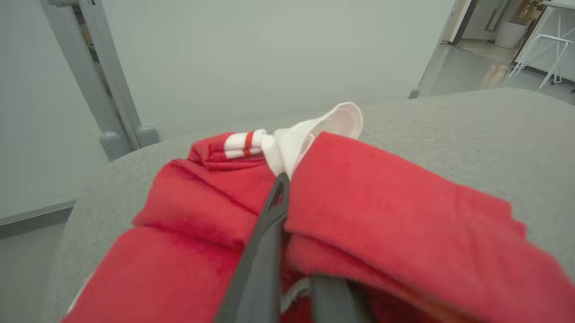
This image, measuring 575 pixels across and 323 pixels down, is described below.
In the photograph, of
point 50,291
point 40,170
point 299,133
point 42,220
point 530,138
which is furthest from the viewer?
point 42,220

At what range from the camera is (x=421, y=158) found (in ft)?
0.845

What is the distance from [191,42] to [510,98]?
2.276 ft

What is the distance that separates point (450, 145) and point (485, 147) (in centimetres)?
5.2

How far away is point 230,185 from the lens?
0.114m

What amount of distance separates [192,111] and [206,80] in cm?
8.1

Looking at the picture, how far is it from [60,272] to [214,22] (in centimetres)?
45.2

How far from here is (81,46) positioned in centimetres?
36.3

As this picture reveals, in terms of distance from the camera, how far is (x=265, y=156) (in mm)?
123

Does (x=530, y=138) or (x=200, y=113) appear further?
(x=200, y=113)

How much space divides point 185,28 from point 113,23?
4.58 inches

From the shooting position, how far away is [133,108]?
0.457 meters

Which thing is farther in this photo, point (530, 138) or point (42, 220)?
point (42, 220)

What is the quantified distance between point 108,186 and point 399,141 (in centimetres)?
33.7

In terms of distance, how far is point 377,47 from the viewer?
66.2 cm

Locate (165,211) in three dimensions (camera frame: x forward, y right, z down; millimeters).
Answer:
(108, -59, 25)

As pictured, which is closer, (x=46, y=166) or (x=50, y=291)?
(x=50, y=291)

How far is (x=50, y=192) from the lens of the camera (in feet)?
1.554

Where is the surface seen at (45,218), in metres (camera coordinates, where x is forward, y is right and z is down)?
(0.536, -0.620, 0.149)

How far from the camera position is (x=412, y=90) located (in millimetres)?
876

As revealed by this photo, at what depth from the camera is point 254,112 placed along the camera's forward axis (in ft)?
1.961

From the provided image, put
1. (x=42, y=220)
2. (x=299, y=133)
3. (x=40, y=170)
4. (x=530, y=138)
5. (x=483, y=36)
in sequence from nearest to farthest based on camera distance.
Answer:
(x=299, y=133) → (x=530, y=138) → (x=40, y=170) → (x=42, y=220) → (x=483, y=36)

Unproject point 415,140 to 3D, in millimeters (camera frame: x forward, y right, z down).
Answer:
(290, 169, -27)
